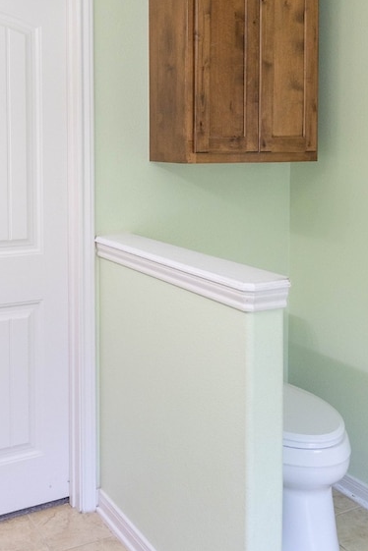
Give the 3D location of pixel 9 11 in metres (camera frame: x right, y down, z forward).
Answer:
(-0.61, -0.93, 2.49)

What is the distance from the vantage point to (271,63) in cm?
257

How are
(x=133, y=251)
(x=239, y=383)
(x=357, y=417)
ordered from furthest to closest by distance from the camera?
1. (x=357, y=417)
2. (x=133, y=251)
3. (x=239, y=383)

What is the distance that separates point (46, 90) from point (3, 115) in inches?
7.2

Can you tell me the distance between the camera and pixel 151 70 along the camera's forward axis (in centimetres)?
268

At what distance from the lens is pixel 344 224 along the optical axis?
2836 millimetres

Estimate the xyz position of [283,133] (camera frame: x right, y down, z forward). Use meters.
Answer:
(0.37, -0.53, 2.65)

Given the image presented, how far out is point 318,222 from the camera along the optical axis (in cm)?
298

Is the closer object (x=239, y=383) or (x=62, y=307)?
(x=239, y=383)

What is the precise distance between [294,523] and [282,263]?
111cm

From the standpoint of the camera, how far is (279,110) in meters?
2.62

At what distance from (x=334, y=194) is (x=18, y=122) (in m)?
1.26

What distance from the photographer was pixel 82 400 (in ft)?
9.03

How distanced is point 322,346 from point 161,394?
981mm

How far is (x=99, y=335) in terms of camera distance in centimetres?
274

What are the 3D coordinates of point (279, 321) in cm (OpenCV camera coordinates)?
(24, 12, 184)

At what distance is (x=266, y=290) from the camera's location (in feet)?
5.85

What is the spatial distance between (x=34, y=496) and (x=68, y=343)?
59 centimetres

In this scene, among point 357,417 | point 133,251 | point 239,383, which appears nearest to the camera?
point 239,383

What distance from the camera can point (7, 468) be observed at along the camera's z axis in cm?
275

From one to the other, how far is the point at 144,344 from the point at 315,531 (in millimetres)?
843

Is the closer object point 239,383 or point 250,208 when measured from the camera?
point 239,383
